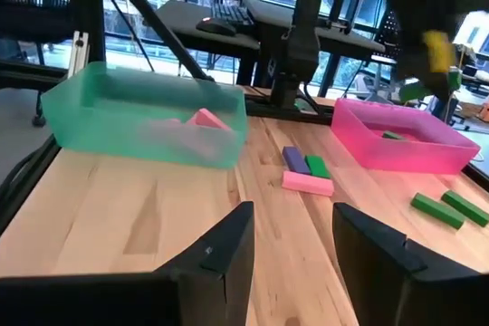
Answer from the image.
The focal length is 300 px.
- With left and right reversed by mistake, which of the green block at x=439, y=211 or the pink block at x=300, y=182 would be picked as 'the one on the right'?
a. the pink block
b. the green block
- a. the pink block
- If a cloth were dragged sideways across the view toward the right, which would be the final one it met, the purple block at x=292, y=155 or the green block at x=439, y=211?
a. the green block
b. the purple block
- a. the green block
